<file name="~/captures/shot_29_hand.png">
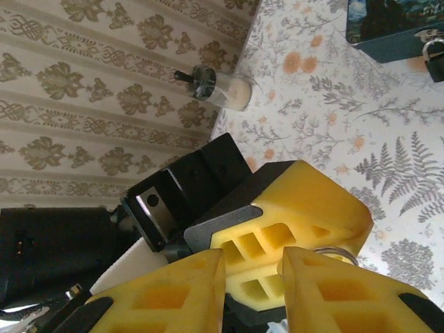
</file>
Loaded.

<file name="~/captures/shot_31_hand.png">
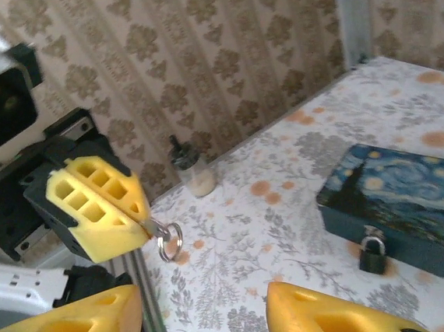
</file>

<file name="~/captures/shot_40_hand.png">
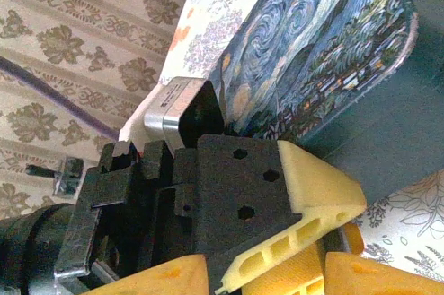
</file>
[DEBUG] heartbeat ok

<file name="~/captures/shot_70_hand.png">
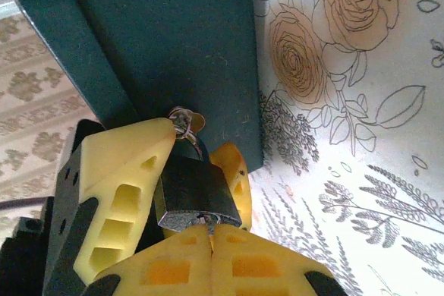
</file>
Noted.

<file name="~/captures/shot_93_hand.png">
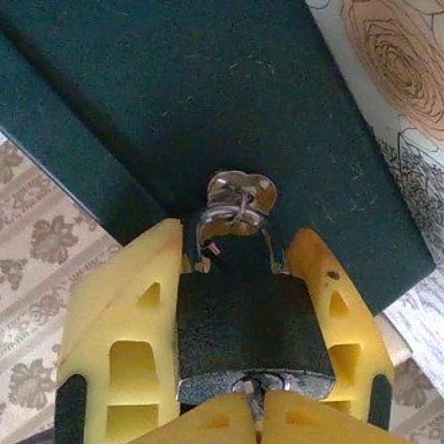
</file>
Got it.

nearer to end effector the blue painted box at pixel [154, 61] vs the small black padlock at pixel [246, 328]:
The small black padlock.
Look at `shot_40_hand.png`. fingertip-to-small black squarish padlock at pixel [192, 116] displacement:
Left by 3.7 cm; up by 0.3 cm; forward by 10.3 cm.
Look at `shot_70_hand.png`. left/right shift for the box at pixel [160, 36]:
Left by 1.9 cm.
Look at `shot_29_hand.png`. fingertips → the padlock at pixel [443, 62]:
33.6 cm.
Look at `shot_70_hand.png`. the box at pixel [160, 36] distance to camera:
11.2 cm.
